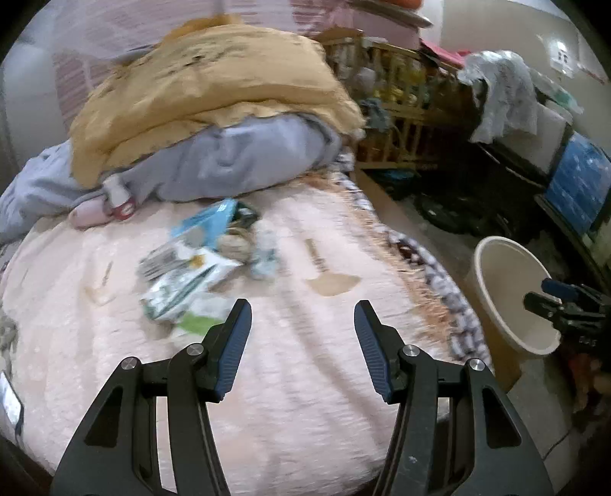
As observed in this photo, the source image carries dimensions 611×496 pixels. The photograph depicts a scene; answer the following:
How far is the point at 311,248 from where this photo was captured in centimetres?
33.9

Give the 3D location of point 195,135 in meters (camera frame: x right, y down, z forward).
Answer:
(-0.198, -0.211, 0.369)

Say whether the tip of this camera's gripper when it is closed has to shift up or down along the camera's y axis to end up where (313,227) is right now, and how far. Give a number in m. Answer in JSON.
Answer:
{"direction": "up", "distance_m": 0.068}

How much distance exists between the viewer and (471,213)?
1147mm

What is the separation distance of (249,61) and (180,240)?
1.173ft

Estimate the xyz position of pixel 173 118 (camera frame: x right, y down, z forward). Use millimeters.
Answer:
(-247, -252, 353)

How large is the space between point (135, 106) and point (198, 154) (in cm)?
18.6

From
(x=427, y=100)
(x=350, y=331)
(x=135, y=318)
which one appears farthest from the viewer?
(x=427, y=100)

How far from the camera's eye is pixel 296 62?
0.36 m

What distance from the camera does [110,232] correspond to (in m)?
0.38

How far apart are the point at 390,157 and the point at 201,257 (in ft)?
3.56

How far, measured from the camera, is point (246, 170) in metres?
0.36

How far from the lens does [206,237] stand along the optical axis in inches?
12.40

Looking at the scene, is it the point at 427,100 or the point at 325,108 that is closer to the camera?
the point at 325,108

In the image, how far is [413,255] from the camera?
31.3 centimetres

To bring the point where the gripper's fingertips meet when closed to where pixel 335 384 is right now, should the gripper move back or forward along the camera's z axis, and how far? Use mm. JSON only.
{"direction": "forward", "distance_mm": 69}

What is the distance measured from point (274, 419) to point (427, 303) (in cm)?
21.6

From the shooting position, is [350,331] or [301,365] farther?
[350,331]

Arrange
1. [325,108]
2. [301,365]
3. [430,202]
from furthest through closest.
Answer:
[430,202] > [325,108] > [301,365]

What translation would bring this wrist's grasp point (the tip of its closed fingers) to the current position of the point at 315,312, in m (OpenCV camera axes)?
(0.016, 0.037, 0.130)

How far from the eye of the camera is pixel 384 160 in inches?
42.39

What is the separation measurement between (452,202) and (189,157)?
1.39 meters

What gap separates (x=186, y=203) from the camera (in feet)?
1.41

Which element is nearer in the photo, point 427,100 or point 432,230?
point 427,100

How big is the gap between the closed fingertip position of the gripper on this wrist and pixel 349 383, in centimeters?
12.4

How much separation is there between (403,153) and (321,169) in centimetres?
83.9

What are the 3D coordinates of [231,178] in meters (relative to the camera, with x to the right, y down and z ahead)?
(-0.115, -0.115, 0.360)
